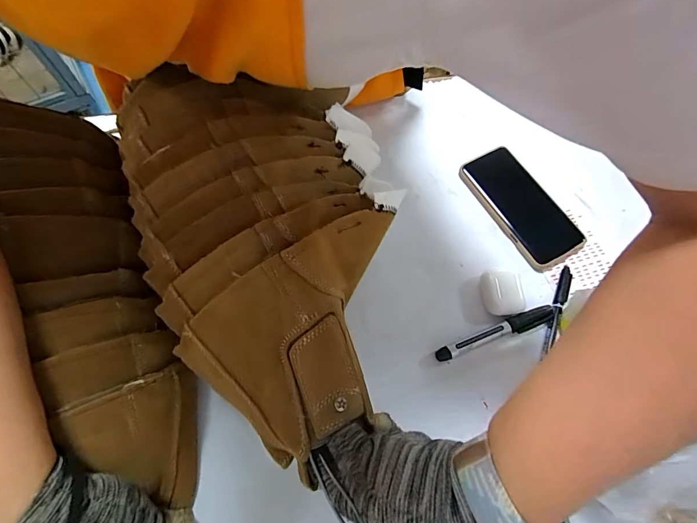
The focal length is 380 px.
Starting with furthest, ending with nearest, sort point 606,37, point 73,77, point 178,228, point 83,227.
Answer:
point 73,77 > point 83,227 > point 178,228 > point 606,37

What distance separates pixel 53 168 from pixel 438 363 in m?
0.39

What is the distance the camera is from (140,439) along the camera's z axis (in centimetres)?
29.0

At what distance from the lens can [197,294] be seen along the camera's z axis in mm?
265

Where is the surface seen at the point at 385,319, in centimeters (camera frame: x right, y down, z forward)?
(4.2, 6.5, 41.6)

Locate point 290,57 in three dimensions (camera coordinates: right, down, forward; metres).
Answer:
(-0.035, -0.123, 0.232)

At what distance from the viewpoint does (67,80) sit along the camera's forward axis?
1.32 metres

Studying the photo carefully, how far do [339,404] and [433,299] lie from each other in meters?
0.21

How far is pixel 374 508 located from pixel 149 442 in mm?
189

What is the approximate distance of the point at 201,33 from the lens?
9.24 inches

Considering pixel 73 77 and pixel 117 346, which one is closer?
pixel 117 346

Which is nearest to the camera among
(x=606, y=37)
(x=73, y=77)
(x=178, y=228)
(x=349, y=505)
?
(x=606, y=37)

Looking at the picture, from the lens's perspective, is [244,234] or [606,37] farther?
[244,234]

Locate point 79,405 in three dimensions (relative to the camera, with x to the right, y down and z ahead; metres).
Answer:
(-0.188, 0.101, 0.268)

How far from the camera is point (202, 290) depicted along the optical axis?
0.864 ft

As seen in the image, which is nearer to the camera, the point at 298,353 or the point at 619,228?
the point at 298,353

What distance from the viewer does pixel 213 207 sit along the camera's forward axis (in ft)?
0.90

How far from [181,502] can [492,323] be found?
1.127ft

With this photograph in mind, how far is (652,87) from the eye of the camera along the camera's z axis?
0.13 meters

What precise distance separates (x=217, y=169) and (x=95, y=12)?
11.5cm

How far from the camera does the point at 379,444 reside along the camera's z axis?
22.7 centimetres

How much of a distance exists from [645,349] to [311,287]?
0.19 m

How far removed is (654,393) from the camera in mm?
163
